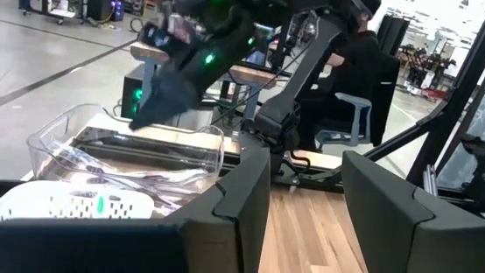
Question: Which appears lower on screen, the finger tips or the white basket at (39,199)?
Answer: the white basket at (39,199)

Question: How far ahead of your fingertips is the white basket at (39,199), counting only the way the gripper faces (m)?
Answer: 0.181

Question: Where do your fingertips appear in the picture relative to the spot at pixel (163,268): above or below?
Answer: above

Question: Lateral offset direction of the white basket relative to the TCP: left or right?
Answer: left

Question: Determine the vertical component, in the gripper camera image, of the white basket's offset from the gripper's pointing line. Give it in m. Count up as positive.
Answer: -0.148

